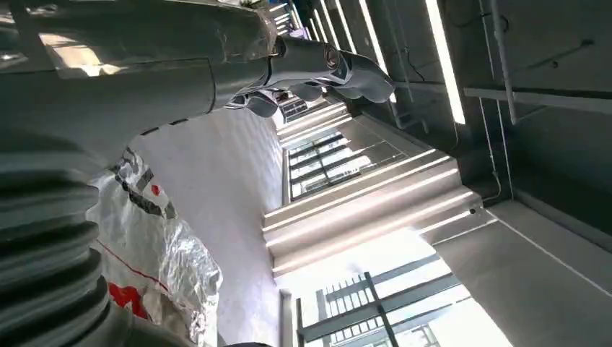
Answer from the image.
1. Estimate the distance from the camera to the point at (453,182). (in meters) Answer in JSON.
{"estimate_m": 3.626}
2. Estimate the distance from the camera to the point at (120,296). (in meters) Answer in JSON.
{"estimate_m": 0.335}
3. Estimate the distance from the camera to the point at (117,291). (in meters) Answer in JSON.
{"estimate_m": 0.336}
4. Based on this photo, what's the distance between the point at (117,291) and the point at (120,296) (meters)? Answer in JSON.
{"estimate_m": 0.006}
